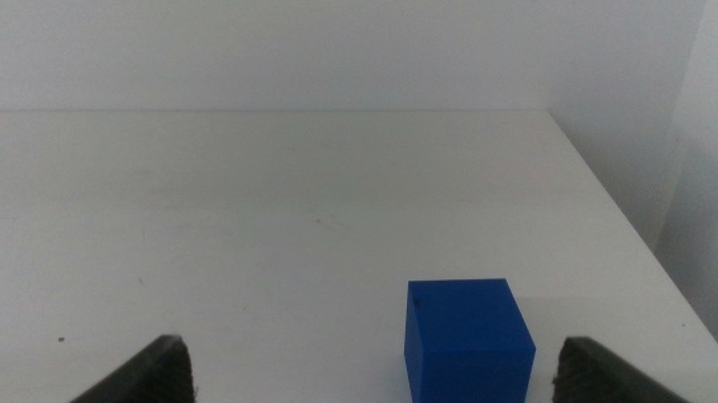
Question: From the tips of the fingers, how far is it to the blue cube near (468, 357)?
Answer: Distance is 150 millimetres.

